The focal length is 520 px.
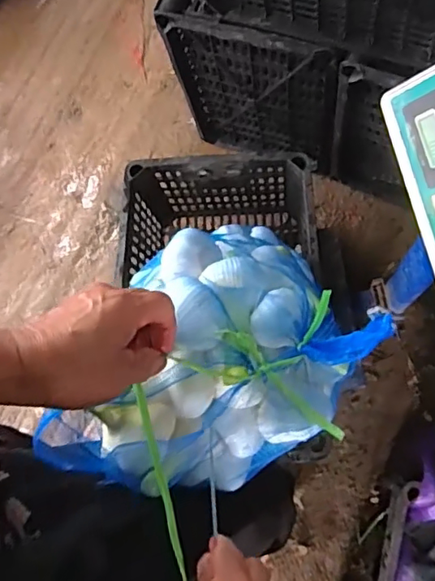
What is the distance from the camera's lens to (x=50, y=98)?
50.44 inches

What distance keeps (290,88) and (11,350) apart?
722mm

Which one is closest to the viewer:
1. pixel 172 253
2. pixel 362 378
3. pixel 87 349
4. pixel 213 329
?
pixel 87 349

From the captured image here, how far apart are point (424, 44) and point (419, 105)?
23.9 centimetres

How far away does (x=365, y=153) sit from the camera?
38.76 inches

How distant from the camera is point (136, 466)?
43.6 centimetres

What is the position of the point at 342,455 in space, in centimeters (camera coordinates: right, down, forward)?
(23.4, 29.0, 102.4)

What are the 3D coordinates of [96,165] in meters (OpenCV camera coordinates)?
(-0.276, -0.296, 1.197)

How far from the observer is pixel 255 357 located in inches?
16.35

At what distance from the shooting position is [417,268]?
2.317 feet

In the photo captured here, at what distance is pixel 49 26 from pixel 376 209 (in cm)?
97.6

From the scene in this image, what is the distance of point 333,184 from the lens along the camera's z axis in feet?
3.704

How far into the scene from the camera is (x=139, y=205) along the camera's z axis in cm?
86.9

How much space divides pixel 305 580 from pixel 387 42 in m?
0.911

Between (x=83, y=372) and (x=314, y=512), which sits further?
(x=314, y=512)

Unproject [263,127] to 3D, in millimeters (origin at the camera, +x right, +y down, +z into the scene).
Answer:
(97, -346, 1048)

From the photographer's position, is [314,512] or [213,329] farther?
[314,512]

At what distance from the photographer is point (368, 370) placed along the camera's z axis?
1048mm

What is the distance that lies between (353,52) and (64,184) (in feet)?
2.463

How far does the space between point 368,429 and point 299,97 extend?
62.7 cm

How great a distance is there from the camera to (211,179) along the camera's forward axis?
87.4 cm

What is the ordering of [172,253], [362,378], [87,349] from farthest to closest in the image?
[362,378] → [172,253] → [87,349]
